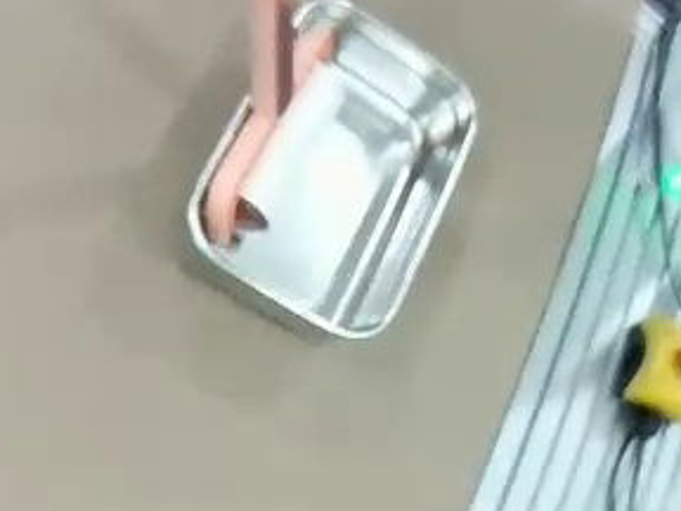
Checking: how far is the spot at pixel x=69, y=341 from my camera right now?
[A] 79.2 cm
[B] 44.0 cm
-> B
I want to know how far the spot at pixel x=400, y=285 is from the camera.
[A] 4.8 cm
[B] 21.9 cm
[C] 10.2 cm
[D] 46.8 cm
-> D
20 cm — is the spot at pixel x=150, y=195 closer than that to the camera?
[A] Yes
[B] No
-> B
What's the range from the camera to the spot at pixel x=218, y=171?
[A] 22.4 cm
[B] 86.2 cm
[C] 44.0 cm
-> C
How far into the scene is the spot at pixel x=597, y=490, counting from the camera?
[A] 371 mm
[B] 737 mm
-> B
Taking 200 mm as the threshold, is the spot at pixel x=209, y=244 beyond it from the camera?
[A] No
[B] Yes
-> B
